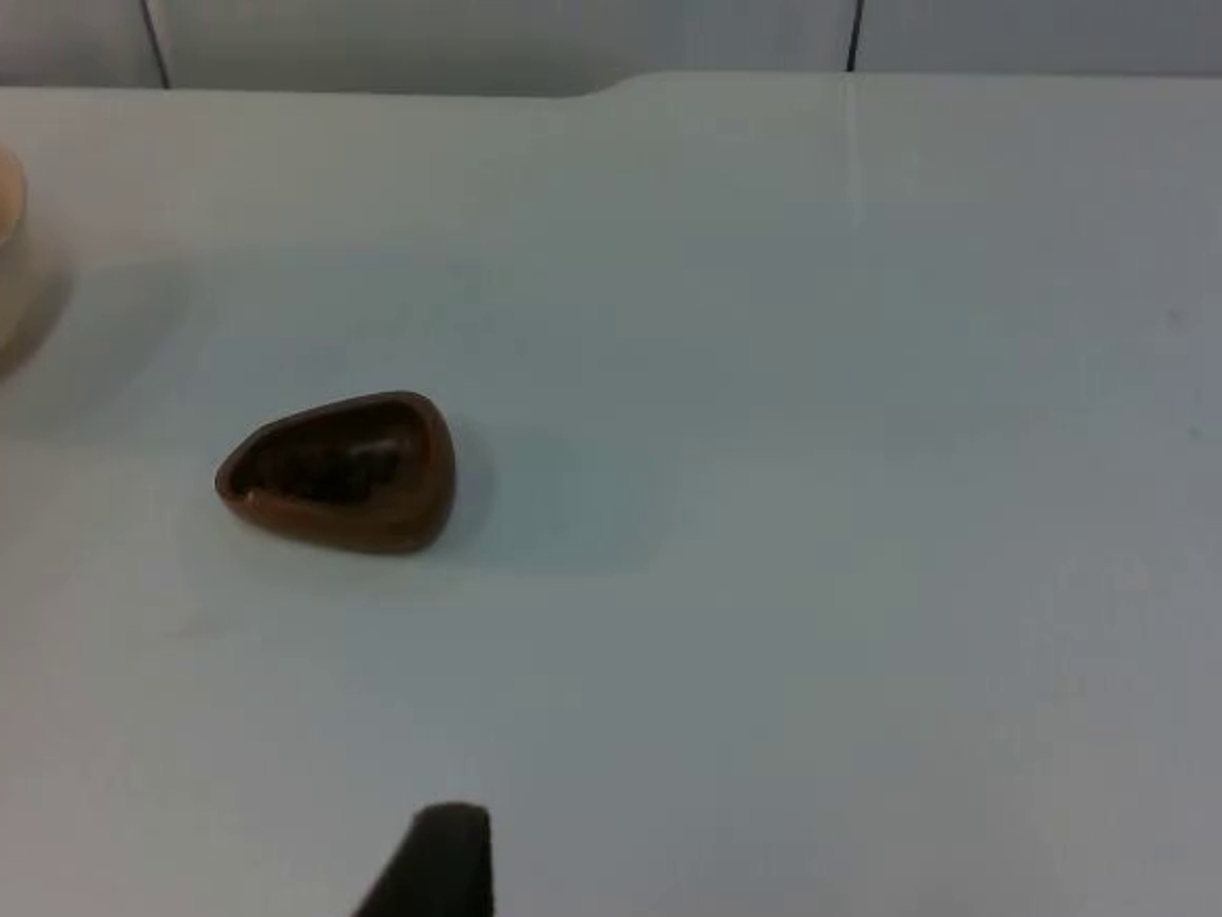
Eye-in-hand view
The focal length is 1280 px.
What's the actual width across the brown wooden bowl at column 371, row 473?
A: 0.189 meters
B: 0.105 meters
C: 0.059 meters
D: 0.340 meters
C: 0.059 meters
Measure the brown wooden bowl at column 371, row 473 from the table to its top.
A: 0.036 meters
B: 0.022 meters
A: 0.036 meters
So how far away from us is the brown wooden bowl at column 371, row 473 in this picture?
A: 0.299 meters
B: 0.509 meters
B: 0.509 meters
